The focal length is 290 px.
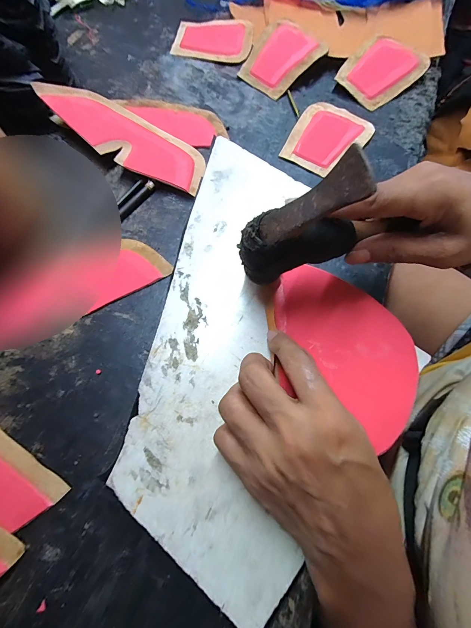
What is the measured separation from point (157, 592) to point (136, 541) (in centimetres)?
3.3

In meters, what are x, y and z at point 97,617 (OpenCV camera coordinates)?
(-0.092, 0.201, 0.193)

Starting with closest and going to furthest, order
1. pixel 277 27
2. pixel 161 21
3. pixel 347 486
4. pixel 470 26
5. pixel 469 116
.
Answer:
pixel 347 486, pixel 277 27, pixel 161 21, pixel 469 116, pixel 470 26

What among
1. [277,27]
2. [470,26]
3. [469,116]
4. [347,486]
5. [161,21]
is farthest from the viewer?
[470,26]

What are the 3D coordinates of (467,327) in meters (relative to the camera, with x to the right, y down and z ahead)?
(0.261, 0.015, 0.328)

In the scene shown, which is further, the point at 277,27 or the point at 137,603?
the point at 277,27

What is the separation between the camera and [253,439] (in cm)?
16.7

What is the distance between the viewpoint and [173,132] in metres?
0.33

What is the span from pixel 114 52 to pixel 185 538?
0.55m

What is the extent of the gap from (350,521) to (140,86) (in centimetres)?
48.2

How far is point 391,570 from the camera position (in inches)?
5.87

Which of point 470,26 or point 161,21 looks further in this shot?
point 470,26

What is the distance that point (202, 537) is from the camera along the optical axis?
0.19 meters

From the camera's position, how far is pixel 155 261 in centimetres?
27.9

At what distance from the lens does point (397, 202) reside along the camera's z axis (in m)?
0.17

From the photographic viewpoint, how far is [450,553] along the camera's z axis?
152 mm

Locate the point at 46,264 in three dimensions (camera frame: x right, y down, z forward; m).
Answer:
(-0.175, -0.046, 0.270)

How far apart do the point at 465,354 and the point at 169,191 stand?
0.37 m

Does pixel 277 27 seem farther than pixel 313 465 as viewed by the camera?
Yes

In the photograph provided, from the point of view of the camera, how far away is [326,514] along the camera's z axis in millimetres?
153

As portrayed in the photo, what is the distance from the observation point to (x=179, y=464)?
204 millimetres

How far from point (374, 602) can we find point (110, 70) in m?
0.56

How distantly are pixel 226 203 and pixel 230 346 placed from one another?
13.9cm
